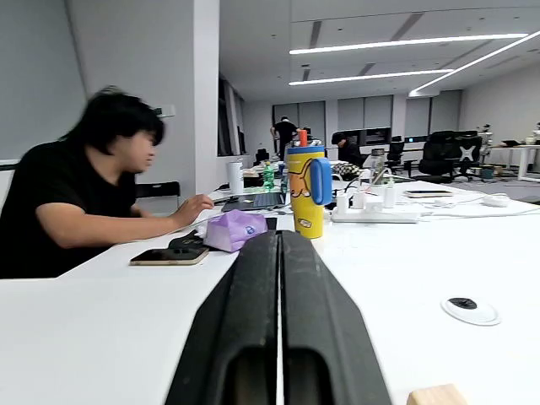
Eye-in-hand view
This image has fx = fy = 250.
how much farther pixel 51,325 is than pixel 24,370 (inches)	3
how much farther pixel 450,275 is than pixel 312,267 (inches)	12
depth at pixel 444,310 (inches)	12
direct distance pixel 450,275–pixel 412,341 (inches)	7
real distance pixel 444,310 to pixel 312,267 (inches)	12
